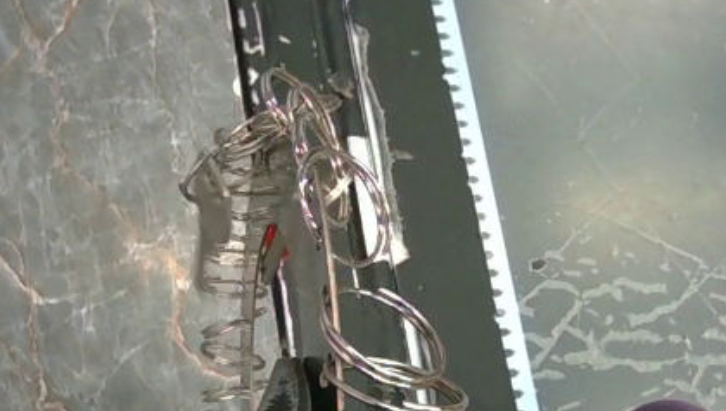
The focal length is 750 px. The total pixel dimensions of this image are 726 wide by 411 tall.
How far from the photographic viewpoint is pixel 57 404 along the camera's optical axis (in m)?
0.33

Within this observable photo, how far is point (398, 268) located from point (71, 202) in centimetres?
16.4

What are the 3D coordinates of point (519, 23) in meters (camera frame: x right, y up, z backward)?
(0.093, 0.108, -0.460)

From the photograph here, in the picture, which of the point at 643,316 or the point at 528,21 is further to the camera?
the point at 528,21

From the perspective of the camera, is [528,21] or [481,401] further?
[528,21]

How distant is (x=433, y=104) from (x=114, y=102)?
0.17 metres

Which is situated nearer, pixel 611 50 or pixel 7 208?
pixel 7 208

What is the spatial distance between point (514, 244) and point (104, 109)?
0.23 m

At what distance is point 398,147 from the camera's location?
41.1 centimetres

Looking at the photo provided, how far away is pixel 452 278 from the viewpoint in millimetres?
396

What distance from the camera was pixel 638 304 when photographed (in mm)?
423

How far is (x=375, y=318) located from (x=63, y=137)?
0.18 meters

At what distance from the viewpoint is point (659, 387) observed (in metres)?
0.41

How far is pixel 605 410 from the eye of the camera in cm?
39.8

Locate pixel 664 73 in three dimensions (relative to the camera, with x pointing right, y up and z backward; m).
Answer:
(0.189, 0.082, -0.481)

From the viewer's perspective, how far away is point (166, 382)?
0.34m

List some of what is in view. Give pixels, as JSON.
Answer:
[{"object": "purple cable", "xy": [666, 408]}, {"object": "red tag", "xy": [272, 237]}]

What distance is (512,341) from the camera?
0.39m
